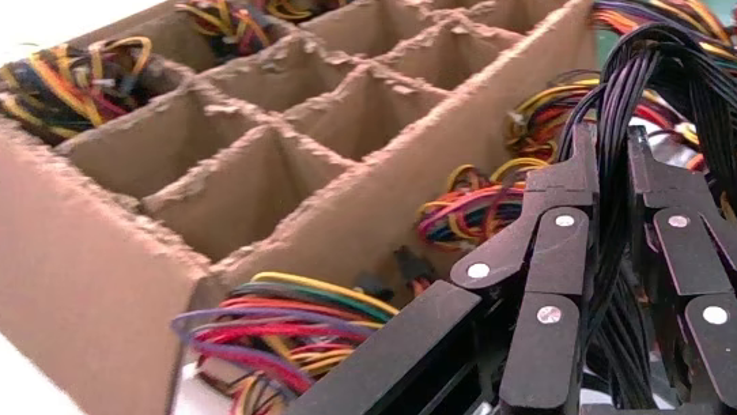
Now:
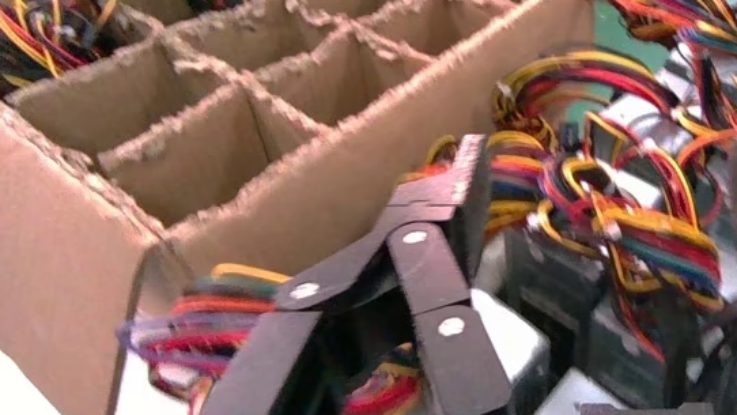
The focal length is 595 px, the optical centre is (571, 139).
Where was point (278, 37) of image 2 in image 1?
[299, 78]
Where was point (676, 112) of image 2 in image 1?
[679, 130]
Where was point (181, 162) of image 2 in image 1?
[218, 201]
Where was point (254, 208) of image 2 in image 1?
[292, 240]
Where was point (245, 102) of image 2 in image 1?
[274, 142]
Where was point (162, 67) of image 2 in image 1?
[194, 112]
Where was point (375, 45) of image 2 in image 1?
[392, 81]
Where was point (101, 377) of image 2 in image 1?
[154, 403]
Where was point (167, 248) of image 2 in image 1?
[215, 281]
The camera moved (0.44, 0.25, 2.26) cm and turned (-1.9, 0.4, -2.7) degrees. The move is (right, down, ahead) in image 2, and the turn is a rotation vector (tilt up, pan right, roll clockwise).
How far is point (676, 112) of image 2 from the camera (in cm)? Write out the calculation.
In image 1: (679, 130)
Lens distortion: small
Without the rotation = (679, 130) rotated by (1.9, -0.4, 2.7) degrees = (676, 115)
Disparity in y = 115 - 112 = 3 px, too small to triangulate
Depth ≈ 40.1 cm
